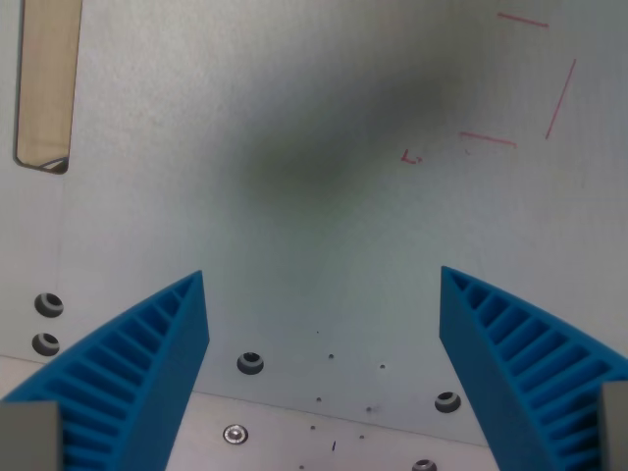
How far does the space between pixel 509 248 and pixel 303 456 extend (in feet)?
0.743

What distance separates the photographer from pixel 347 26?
1.064 feet

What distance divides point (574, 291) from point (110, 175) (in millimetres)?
309

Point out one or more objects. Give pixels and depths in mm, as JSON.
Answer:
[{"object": "pale grey tabletop", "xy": [324, 147], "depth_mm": 354}]

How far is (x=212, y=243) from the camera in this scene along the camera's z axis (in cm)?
38.1

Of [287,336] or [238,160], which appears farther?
[287,336]

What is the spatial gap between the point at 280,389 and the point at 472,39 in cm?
26.8

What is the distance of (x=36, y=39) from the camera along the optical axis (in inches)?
12.77

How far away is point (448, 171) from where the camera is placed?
0.362 meters

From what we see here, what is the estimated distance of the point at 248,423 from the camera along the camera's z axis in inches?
17.68

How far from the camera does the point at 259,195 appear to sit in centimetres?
36.7

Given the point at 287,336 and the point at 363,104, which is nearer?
the point at 363,104

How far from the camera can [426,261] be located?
0.390 metres

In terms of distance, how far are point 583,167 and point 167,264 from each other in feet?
0.876

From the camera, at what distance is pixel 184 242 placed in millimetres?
381

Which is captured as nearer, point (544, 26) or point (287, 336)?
point (544, 26)

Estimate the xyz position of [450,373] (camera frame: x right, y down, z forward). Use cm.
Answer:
(9.7, 9.5, 43.1)

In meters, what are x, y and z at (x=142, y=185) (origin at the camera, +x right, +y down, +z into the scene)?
(-0.107, -0.034, 0.363)
